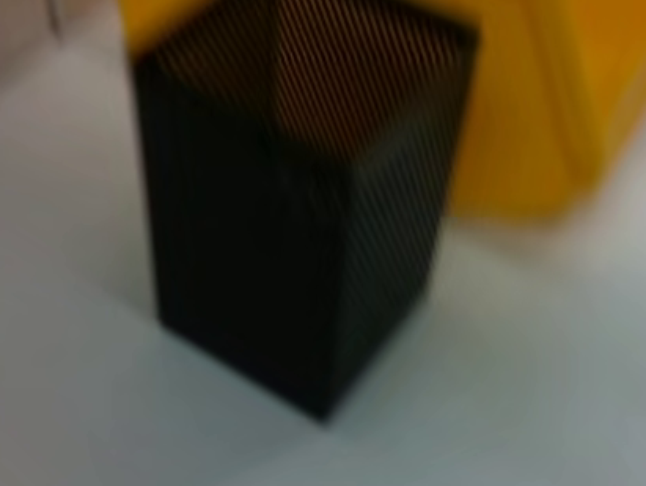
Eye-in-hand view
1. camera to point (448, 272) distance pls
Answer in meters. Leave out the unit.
0.378
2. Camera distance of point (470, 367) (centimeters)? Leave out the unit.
34.6
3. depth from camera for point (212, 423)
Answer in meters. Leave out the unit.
0.320
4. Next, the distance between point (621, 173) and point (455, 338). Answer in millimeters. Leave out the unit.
128
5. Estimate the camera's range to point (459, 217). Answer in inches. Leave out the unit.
15.6
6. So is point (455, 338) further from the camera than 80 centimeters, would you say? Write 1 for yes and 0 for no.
0
